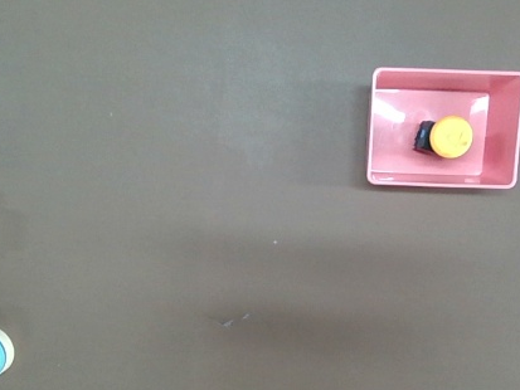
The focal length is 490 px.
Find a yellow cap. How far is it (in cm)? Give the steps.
Position in the image: (452, 133)
Edges: (429, 137), (472, 137)
Size in pixels = 472 - 429 = 43 px
Physical size ~ 4.0 cm
Distance from the camera = focal length * physical size / size in pixels = 490 * 4.0 / 43 = 45.6 cm
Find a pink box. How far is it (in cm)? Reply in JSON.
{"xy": [411, 96], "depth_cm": 52.0}
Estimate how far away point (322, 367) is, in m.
0.579
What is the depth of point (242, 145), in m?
0.535
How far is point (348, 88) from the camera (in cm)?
52.2
